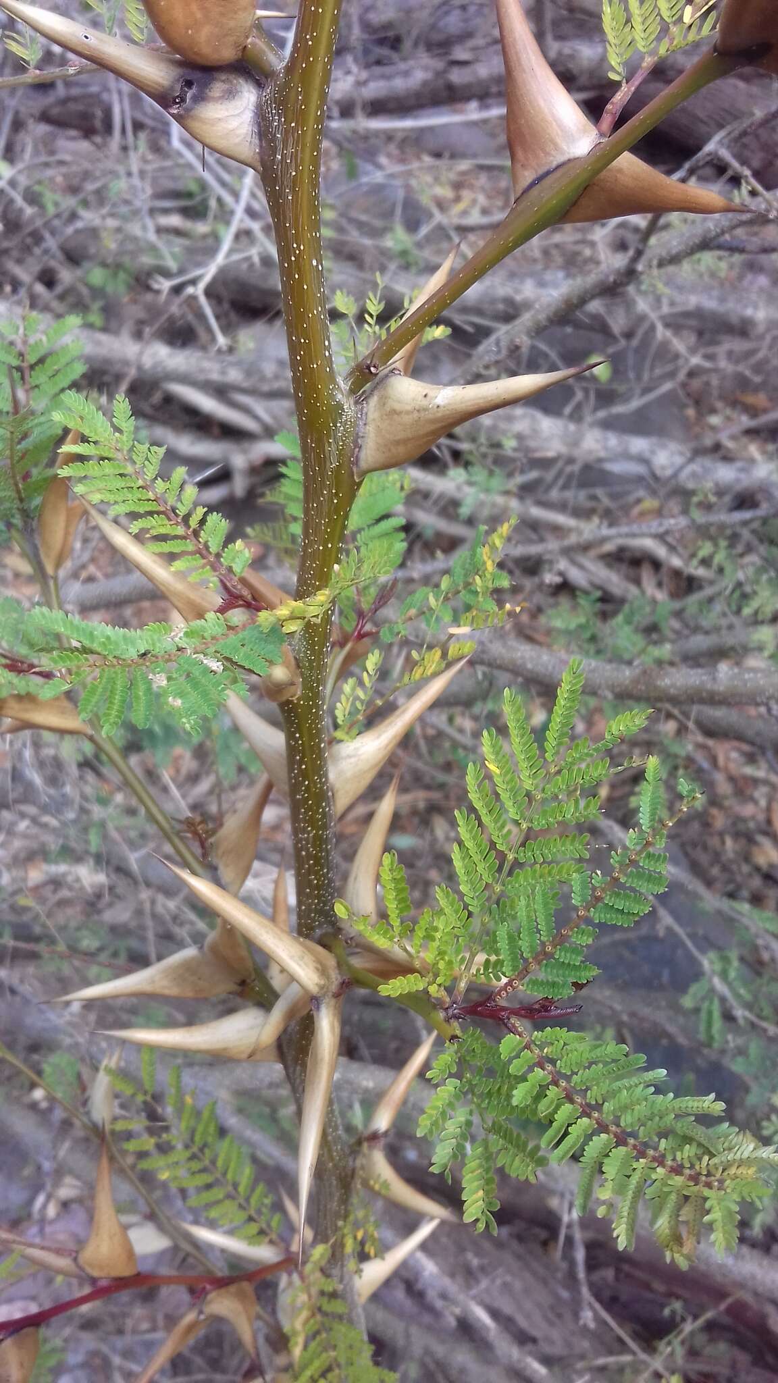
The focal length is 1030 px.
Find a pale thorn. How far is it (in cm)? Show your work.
Position in the image: (317, 1099)
Edge pixels: (300, 1256), (331, 996)
Apparent size = √((331 - 300)² + (1256 - 996)²) = 262 px
Real size ≈ 4.4 cm
Distance = focal length · real size / apparent size = 1030 · 4.4 / 262 = 17.3 cm
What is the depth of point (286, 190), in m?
0.142
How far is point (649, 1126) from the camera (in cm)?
15.2
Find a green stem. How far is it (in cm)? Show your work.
Position in the image: (543, 211)
Edge pixels: (349, 379), (720, 55)
Apparent size = √((720 - 349)² + (379 - 55)²) = 493 px
Real size ≈ 6.5 cm
Distance = focal length · real size / apparent size = 1030 · 6.5 / 493 = 13.6 cm
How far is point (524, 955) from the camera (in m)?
0.168
